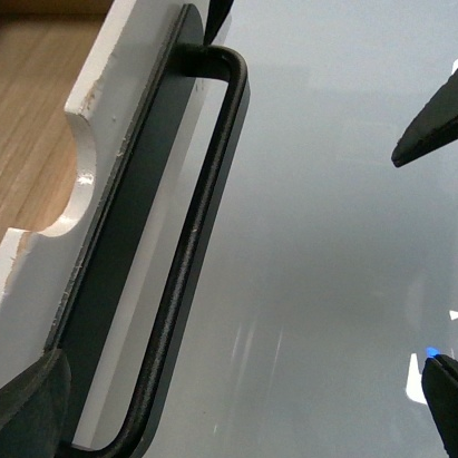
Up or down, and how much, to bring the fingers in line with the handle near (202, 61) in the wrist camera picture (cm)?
up by 5.4
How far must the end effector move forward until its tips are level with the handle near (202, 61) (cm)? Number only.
11.9
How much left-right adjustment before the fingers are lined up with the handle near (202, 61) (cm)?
left by 0.9
